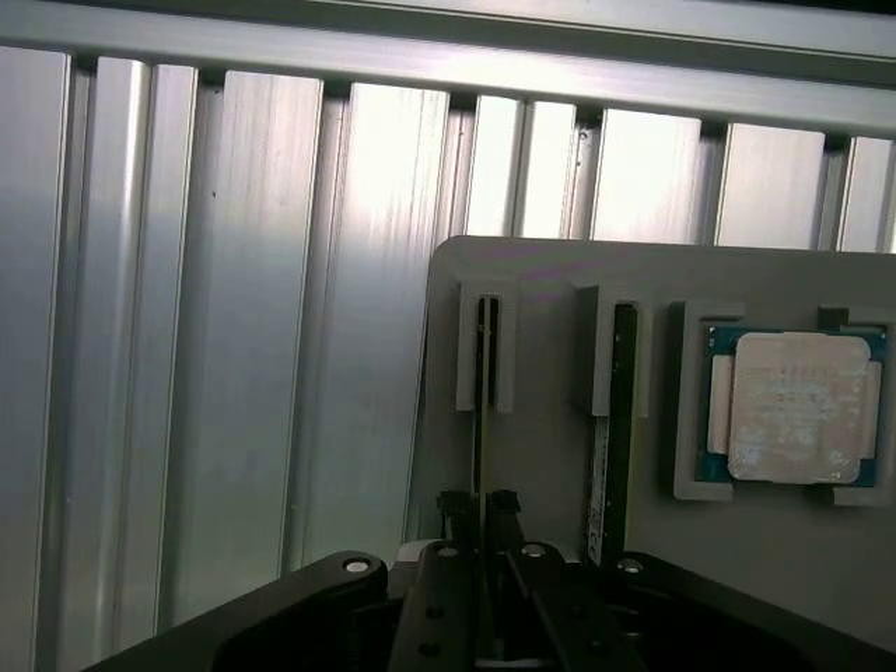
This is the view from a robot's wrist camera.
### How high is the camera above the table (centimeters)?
17.5

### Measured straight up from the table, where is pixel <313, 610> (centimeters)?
8.6

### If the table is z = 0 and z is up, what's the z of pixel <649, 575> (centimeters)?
7.8

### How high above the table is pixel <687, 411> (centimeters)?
1.8

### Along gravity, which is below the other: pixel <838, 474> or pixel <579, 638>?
pixel <838, 474>

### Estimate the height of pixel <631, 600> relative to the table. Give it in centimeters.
8.0

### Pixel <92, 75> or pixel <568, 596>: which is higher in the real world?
pixel <568, 596>

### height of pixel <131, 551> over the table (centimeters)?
0.0

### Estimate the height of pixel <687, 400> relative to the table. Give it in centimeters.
1.8

